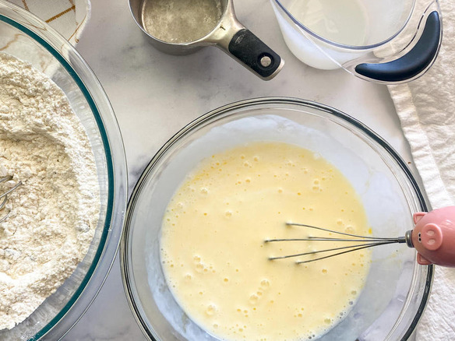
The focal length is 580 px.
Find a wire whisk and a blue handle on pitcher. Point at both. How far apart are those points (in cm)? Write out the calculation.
Wire whisk: at (339, 250), depth ≈ 41.0 cm
Blue handle on pitcher: at (410, 58), depth ≈ 38.4 cm
Difference across the image ≈ 13.7 cm
Depth difference = 41.0 - 38.4 = 2.6 cm
Total distance = √(difference across the image² + depth difference²) = √(13.7² + 2.6²) = 13.9 cm
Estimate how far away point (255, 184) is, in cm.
41.1
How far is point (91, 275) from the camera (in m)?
0.365
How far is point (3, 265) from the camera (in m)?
0.376
